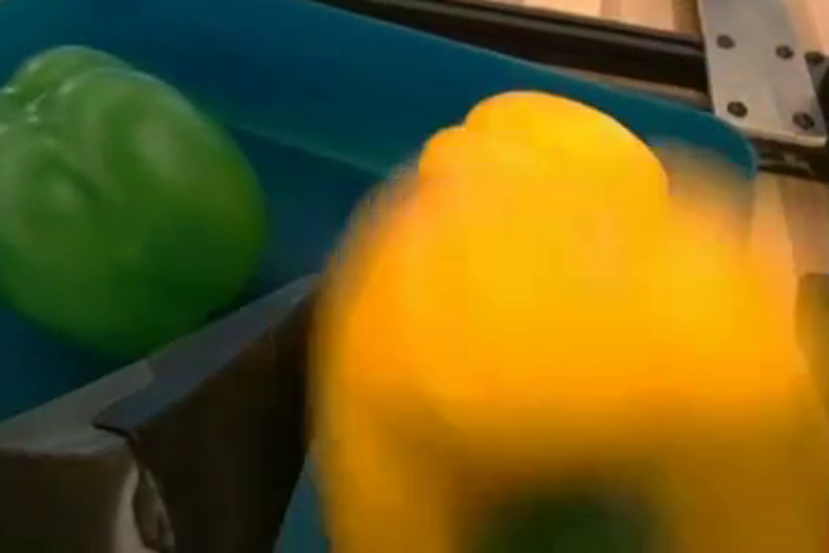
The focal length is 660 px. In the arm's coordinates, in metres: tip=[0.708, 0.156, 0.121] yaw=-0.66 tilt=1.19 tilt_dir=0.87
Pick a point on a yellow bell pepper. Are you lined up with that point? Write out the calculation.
Yellow bell pepper: at (561, 289)
Spot straight below the gripper: (567, 308)
Gap right in the image ≈ -0.004 m
Gap up in the image ≈ -0.008 m (measured in the arm's xy plane; from this camera angle, the point appears above the landing spot)
Image right, in the arm's axes = (cos(yaw), sin(yaw)) = (cos(-0.66), sin(-0.66)) = (0.790, -0.613)
Image up, in the arm's axes = (-sin(yaw), cos(yaw)) = (0.613, 0.790)
Move = gap right × image right + gap up × image up = -0.004 × (0.790, -0.613) + (-0.008) × (0.613, 0.790) = (-0.008, -0.004) m
Target = tip + move = (0.708, 0.156) + (-0.008, -0.004) = (0.700, 0.152) m
Distance to move = √((-0.008)² + (-0.004)²) = 0.009 m
Lined up (within 0.02 m)? 0.009 < 0.02, so yes
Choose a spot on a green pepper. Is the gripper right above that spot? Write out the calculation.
Green pepper: at (84, 218)
Spot straight below the gripper: (567, 308)
Gap right in the image ≈ -0.107 m
Gap up in the image ≈ 0.042 m
Image right, in the arm's axes = (cos(yaw), sin(yaw)) = (cos(-0.66), sin(-0.66)) = (0.790, -0.613)
Image up, in the arm's axes = (-sin(yaw), cos(yaw)) = (0.613, 0.790)
Move = gap right × image right + gap up × image up = -0.107 × (0.790, -0.613) + 0.042 × (0.613, 0.790) = (-0.059, 0.099) m
Target = tip + move = (0.708, 0.156) + (-0.059, 0.099) = (0.649, 0.255) m
Distance to move = √((-0.059)² + 0.099²) = 0.115 m
Lined up (within 0.02 m)? 0.115 ≥ 0.02, so no
